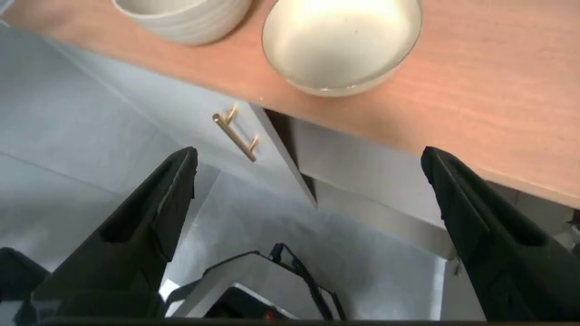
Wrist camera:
Operator: What is the depth value of pixel <314, 95> in inches? Tell me briefly.
Robot: Looks like 11.2 in.
Operator: What is the depth value of pixel <430, 86> in inches? Tell me briefly.
Robot: Looks like 10.4 in.
Operator: What is the depth value of pixel <427, 194> in inches? Tell me briefly.
Robot: Looks like 22.5 in.
Operator: What is the depth value of pixel <57, 118> in inches? Tell me briefly.
Robot: Looks like 21.6 in.
Operator: What is the depth value of pixel <371, 250> in inches? Tell me briefly.
Robot: Looks like 36.2 in.
